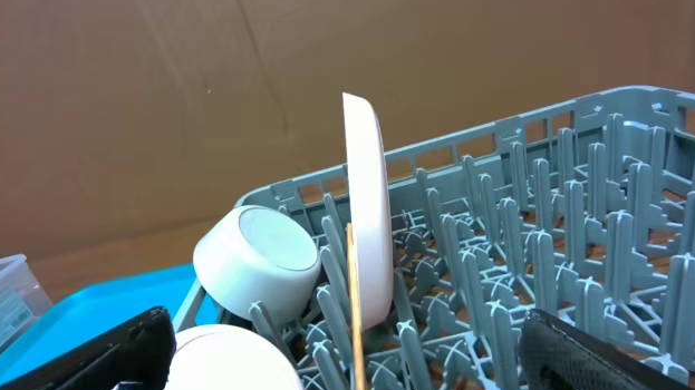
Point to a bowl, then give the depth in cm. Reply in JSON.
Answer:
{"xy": [259, 263], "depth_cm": 29.4}

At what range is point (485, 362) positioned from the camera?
0.849 feet

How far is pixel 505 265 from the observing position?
33.8 centimetres

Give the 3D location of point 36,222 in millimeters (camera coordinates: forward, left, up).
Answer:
(755, 660, -58)

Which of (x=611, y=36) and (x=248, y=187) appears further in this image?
(x=248, y=187)

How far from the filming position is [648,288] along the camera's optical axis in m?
0.272

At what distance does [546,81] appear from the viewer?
53.6cm

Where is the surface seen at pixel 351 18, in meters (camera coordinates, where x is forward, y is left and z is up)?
(0.519, -0.006, 0.255)

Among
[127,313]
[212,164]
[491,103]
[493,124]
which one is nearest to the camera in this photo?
[493,124]

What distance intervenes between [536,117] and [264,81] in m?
0.392

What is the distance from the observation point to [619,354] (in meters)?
0.068

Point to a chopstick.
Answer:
(356, 319)

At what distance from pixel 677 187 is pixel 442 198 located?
0.760 ft

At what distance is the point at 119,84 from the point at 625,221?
0.695 metres

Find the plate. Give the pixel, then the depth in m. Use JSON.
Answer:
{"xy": [365, 207], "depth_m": 0.195}

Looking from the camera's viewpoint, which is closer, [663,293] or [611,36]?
[663,293]

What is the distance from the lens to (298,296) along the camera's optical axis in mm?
321

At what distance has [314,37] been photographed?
1.757 ft

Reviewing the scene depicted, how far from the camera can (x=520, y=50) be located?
519 millimetres

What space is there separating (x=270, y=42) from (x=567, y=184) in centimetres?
44.7
